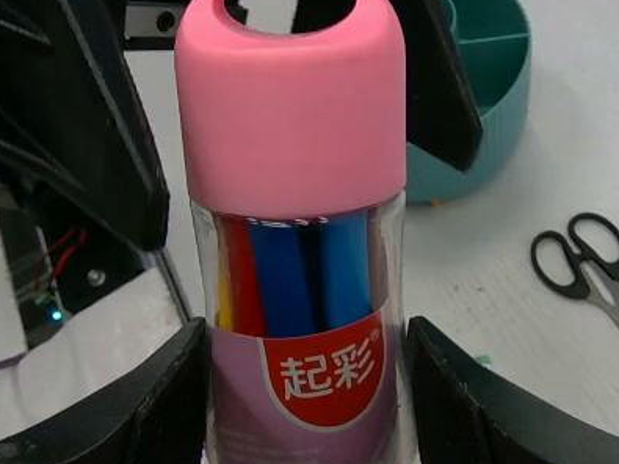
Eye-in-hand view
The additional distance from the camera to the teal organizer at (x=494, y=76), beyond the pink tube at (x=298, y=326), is 28.3cm.
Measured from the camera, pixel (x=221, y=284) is 11.2cm away.
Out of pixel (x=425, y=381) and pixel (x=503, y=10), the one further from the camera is pixel (x=503, y=10).
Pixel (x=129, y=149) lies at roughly 9.8cm from the camera.
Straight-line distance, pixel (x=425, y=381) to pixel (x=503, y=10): 34.4cm.
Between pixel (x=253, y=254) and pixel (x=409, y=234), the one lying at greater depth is pixel (x=409, y=234).
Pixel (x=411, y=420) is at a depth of 13.1cm.
